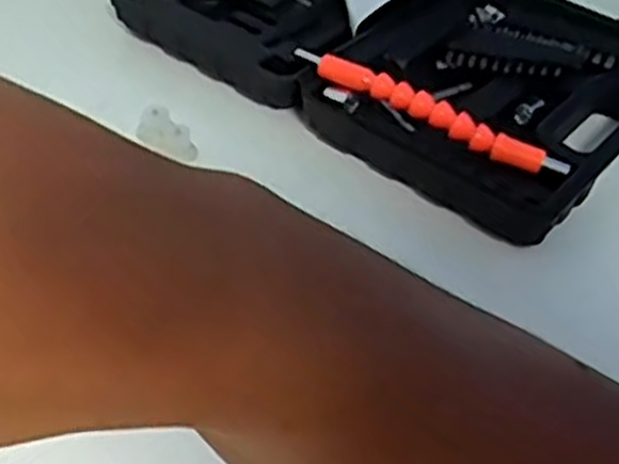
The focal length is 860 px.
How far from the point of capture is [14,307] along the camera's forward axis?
12.6 centimetres

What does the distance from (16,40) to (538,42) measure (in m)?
0.360

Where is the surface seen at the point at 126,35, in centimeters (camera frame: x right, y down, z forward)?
(-12.8, -13.8, 59.3)

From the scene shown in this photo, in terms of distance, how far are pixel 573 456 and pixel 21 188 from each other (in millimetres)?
183

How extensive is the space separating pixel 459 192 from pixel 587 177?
0.222 feet

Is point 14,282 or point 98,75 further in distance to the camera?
point 98,75

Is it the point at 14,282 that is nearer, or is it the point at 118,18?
the point at 14,282

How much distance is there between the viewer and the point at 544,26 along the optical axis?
59.4cm

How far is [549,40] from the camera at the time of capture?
1.889 feet

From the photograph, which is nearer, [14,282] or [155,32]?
[14,282]

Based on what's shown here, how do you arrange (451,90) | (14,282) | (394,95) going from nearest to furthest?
(14,282) → (394,95) → (451,90)

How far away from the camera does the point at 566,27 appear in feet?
1.918

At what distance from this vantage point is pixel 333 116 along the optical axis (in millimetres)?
493

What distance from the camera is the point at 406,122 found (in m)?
0.497

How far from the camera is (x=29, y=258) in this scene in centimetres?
12.7

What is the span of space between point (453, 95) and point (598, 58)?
10.3cm

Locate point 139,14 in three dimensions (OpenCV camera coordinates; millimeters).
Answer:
(-115, -147, 571)

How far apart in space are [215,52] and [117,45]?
94 mm

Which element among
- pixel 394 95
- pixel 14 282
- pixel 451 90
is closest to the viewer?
pixel 14 282

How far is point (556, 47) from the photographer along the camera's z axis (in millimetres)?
566

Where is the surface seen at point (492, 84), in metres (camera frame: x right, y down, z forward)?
(0.115, -0.093, 0.542)

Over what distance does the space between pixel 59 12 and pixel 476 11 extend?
0.298m

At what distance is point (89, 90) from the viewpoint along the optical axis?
57.9 cm
